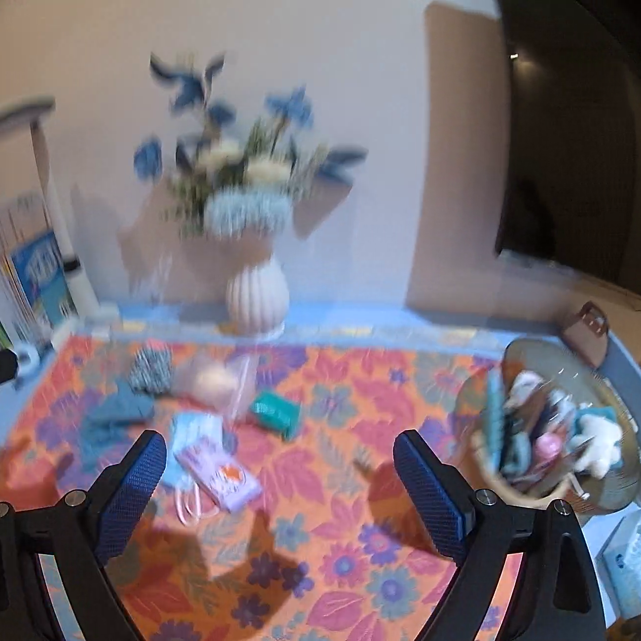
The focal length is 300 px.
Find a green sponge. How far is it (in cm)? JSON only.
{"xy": [277, 412], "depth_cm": 30.1}
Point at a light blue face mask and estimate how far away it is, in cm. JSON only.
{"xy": [195, 434], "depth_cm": 30.2}
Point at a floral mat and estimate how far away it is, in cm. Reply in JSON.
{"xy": [348, 395], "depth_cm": 35.1}
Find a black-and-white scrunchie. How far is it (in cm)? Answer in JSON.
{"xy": [151, 373], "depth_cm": 33.5}
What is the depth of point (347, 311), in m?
0.501
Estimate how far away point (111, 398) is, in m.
0.352
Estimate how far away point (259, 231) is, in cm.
33.2
